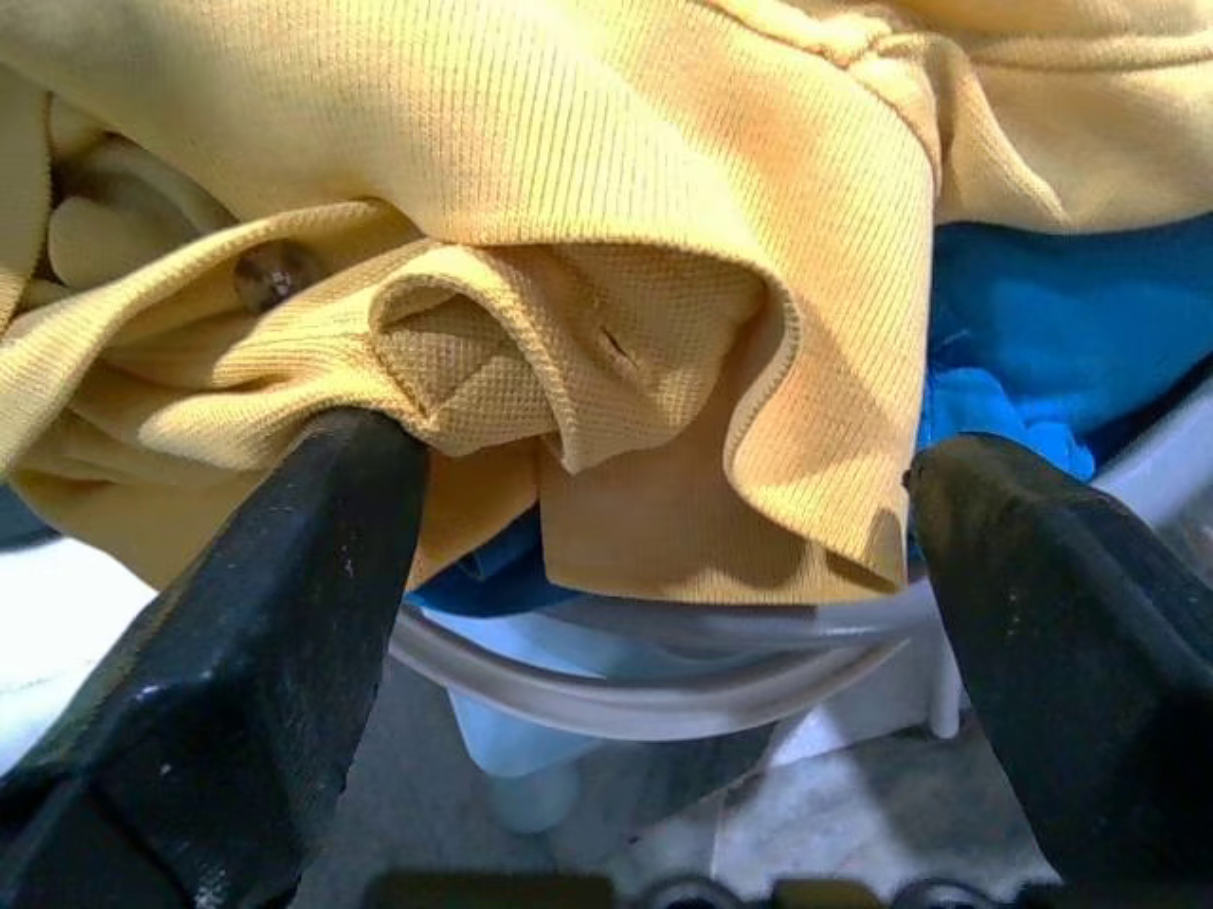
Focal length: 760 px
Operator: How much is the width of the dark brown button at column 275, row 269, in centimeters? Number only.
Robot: 1.1
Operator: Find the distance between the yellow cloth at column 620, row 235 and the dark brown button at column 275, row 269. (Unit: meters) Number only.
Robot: 0.048
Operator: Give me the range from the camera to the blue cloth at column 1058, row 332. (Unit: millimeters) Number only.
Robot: 139
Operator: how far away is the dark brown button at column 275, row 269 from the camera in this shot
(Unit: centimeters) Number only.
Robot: 10.0
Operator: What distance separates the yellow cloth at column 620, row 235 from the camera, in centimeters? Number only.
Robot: 8.3
